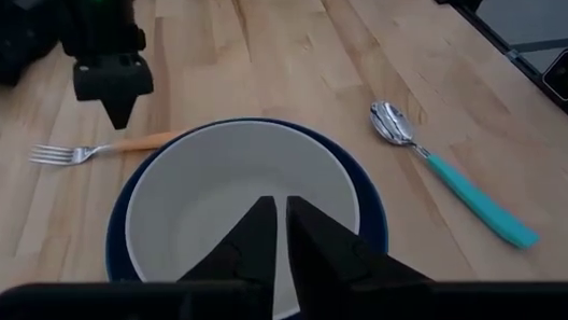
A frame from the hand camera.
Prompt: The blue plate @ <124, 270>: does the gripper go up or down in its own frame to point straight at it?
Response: down

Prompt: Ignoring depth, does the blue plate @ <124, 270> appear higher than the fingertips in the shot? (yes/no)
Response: no

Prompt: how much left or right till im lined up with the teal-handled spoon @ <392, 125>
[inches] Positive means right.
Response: 5.3

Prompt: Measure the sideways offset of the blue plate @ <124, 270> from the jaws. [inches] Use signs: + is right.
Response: -3.7

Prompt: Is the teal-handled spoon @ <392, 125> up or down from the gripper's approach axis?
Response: down

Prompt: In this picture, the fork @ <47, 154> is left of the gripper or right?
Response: left

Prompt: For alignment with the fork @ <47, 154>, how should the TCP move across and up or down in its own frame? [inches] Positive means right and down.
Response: (-9.0, 2.7)

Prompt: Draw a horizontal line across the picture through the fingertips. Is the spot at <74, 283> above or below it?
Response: below

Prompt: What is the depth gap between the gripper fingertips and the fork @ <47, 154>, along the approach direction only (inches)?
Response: 9.9

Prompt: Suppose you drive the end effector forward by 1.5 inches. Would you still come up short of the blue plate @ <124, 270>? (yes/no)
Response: yes

